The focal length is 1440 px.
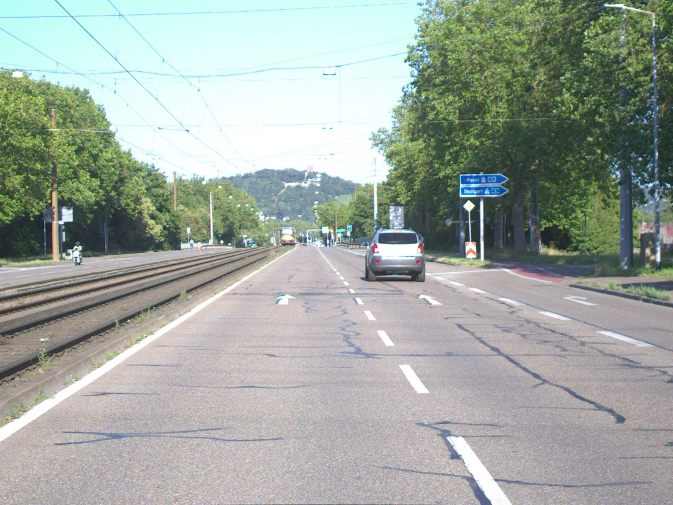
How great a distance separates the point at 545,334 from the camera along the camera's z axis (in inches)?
858

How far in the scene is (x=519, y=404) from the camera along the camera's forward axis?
511 inches

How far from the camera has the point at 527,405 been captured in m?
12.9

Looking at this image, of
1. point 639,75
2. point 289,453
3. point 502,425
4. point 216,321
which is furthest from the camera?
point 639,75

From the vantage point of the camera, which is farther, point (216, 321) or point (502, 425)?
point (216, 321)

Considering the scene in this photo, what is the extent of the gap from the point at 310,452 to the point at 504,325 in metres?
14.6

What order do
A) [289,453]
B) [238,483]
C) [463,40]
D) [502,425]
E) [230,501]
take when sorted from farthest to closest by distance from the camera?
[463,40], [502,425], [289,453], [238,483], [230,501]

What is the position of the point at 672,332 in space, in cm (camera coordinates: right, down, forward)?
(526, 124, 2262)

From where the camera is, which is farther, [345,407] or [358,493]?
[345,407]

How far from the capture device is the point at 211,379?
15.0 m

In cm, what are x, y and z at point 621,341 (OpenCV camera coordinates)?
(407, 127, 2064)

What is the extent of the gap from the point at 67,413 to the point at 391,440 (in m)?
3.06

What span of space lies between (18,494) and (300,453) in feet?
7.53

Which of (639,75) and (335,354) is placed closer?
(335,354)

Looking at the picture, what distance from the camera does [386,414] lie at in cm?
1221

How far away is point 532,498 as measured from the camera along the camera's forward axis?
8.42 meters

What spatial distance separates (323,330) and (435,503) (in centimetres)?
1455

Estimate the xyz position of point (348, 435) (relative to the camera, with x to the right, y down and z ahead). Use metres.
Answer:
(0.09, 1.38, 10.93)

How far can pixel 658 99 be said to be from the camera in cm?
5224

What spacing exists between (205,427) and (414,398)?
2.61 metres

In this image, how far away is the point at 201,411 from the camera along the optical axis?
12.3 meters

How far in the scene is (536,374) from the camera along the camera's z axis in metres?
15.8

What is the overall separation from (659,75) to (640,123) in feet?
6.32
